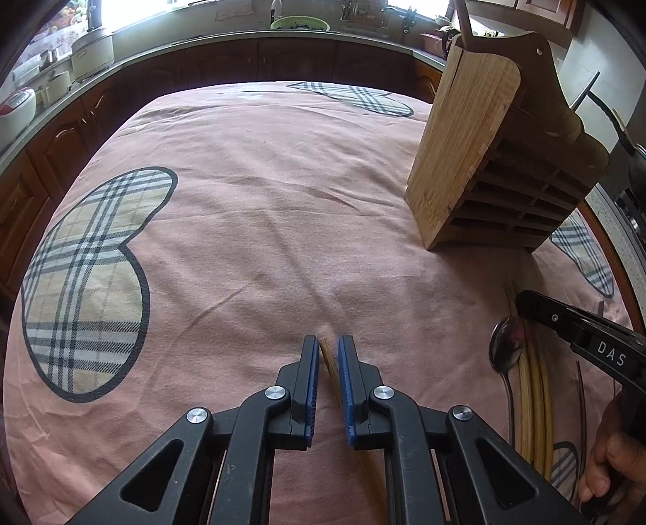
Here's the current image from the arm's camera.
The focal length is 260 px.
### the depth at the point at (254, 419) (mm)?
63 mm

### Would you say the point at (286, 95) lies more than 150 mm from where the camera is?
yes

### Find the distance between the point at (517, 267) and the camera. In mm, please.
192 mm

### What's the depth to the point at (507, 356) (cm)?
13.0 cm

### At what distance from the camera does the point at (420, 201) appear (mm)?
191 mm

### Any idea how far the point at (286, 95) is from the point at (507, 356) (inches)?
16.1 in

